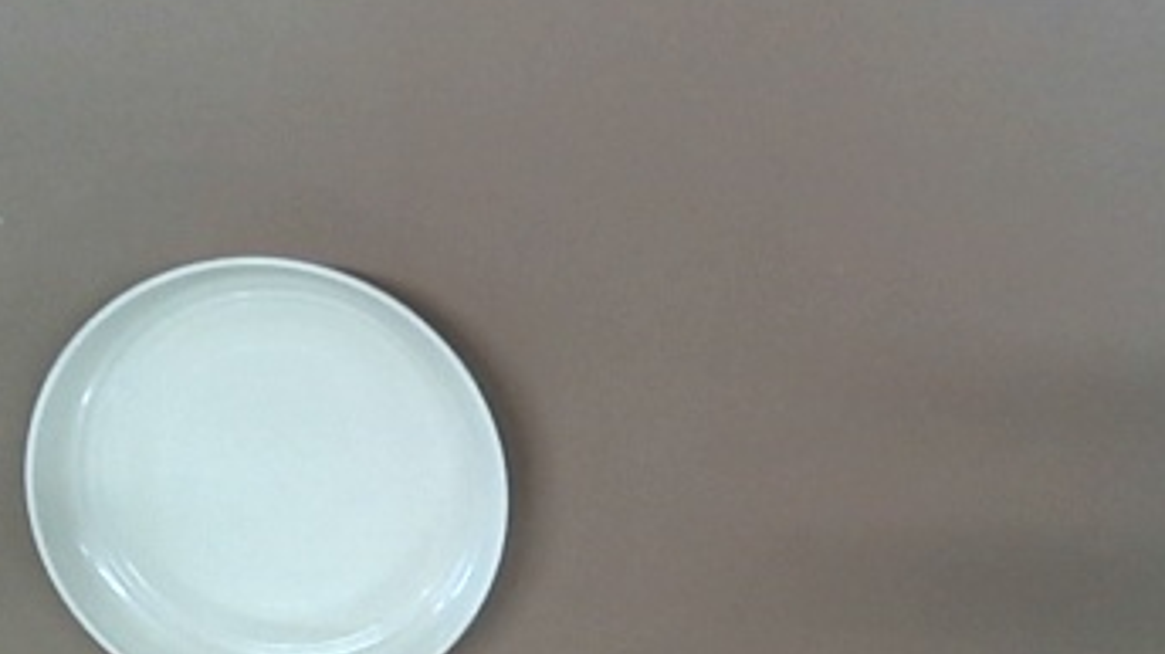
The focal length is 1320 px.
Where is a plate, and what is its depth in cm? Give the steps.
Location: (262, 448)
Opposite edges: (28, 487), (506, 487)
Size in pixels = 506 - 28 = 478 px
Physical size ≈ 19.8 cm
Depth = focal length × physical size / size in pixels = 1320 × 19.8 / 478 = 54.7 cm
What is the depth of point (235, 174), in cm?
53.5
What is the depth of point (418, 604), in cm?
56.8
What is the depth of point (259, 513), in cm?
56.4
